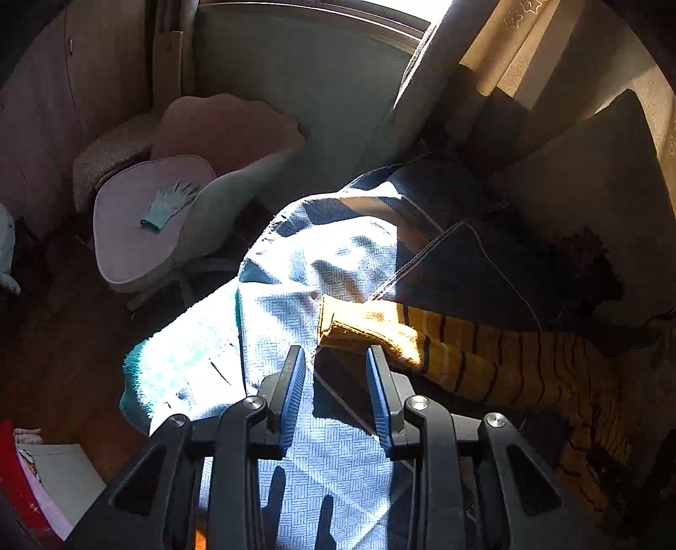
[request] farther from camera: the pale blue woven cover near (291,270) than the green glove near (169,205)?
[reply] Nope.
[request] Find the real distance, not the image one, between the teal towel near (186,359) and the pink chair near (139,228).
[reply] About 0.596 m, straight-line.
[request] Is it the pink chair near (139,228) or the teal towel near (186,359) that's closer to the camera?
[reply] The teal towel is closer.
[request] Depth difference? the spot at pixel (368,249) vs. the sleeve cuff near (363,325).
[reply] About 0.075 m.
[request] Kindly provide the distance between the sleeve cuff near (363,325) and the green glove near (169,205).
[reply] They're about 0.683 m apart.
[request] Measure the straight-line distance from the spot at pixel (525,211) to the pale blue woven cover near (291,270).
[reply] approx 0.387 m
